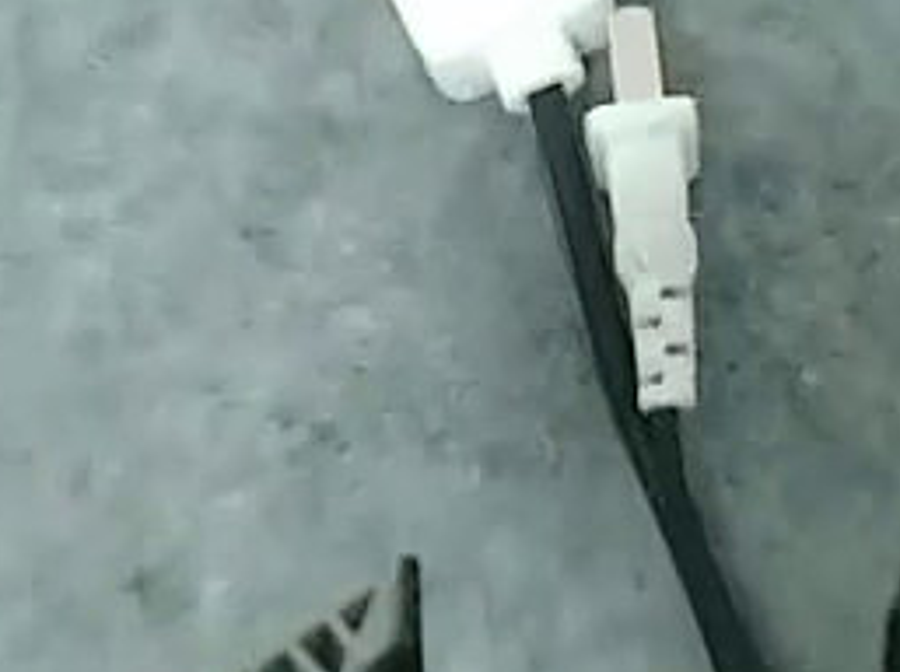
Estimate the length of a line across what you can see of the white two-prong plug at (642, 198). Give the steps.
Actual size ≈ 5.8 cm
Opposite edges: (642, 8), (642, 411)
Size in the image = 411 - 8 = 403 px
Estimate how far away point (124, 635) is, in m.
0.220
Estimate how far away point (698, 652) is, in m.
0.210
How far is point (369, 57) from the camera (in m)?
0.239
